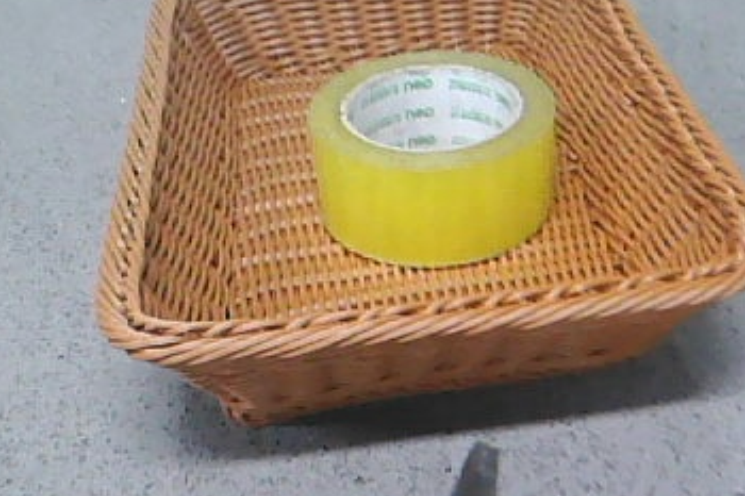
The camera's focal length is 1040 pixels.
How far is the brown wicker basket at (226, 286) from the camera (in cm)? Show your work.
Actual size ~ 24.4 cm
Opposite edges: (111, 217), (699, 116)
Apparent size = sqrt((699 - 111)**2 + (217 - 116)**2) = 597 px
Distance = focal length * actual size / apparent size = 1040 * 24.4 / 597 = 42.5 cm
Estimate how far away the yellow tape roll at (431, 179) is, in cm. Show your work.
Actual size ~ 10.3 cm
Opposite edges: (316, 158), (554, 158)
Apparent size = 554 - 316 = 238 px
Distance = focal length * actual size / apparent size = 1040 * 10.3 / 238 = 45.0 cm
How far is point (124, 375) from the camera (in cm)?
43.5
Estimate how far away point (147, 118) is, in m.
0.469
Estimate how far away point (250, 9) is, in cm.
59.7
